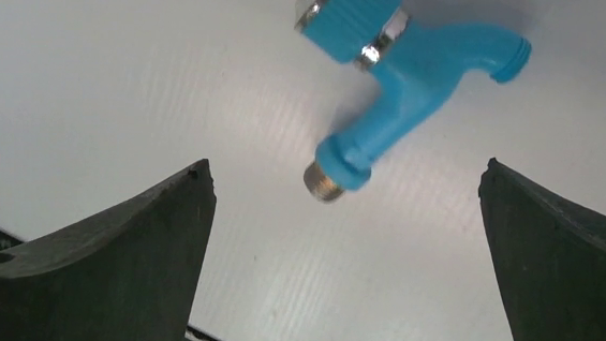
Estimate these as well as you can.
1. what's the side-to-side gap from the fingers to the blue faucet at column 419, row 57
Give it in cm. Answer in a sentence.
The horizontal offset in the image from the tool tip to the blue faucet at column 419, row 57 is 2.7 cm right.
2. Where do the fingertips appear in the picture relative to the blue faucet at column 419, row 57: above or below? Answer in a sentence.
The fingertips appear below the blue faucet at column 419, row 57 in the picture.
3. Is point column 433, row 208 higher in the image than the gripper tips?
No.
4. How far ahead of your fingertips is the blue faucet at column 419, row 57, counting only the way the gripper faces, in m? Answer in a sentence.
The approach-axis offset between the TCP and the blue faucet at column 419, row 57 is 0.045 m.
